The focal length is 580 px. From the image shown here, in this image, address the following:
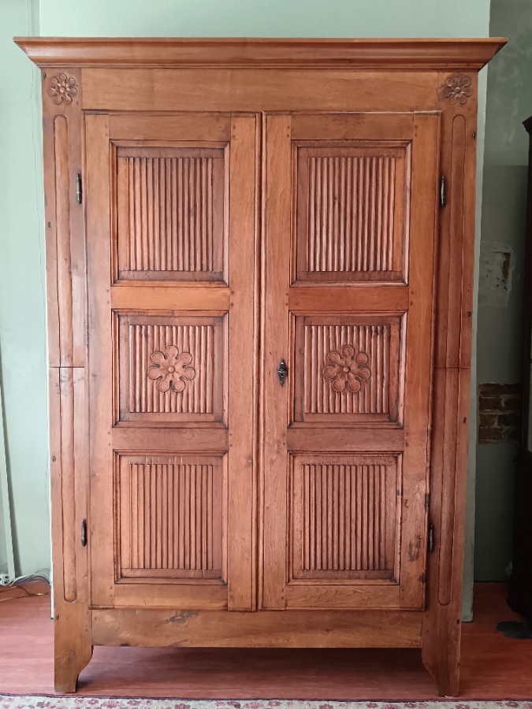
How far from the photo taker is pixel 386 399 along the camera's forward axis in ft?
6.89

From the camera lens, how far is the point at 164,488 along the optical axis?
212cm

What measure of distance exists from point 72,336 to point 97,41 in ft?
3.25

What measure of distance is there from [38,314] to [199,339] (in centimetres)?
124

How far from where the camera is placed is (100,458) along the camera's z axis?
210 cm

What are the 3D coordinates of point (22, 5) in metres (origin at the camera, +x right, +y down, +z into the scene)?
(-1.16, -1.67, 2.79)

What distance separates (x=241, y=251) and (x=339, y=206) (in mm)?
376

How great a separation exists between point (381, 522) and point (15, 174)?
2343 mm

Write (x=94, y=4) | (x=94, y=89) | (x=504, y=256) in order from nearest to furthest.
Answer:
(x=94, y=89), (x=94, y=4), (x=504, y=256)

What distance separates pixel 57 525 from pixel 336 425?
3.51ft

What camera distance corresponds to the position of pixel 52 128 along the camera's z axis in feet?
6.61

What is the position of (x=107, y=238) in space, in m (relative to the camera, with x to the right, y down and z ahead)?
(-0.55, -0.41, 2.04)

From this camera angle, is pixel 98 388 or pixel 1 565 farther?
pixel 1 565

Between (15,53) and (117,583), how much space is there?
2.47 metres

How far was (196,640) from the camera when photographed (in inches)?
83.4

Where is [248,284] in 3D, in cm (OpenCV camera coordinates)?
(-6, -24, 205)

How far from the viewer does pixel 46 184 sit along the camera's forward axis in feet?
6.65

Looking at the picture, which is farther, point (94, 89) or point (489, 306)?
point (489, 306)

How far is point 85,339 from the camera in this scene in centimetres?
207

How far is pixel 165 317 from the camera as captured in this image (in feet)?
6.80

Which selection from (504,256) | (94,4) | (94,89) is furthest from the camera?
(504,256)

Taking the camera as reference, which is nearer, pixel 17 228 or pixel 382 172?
pixel 382 172

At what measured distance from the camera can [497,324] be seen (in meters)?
2.98
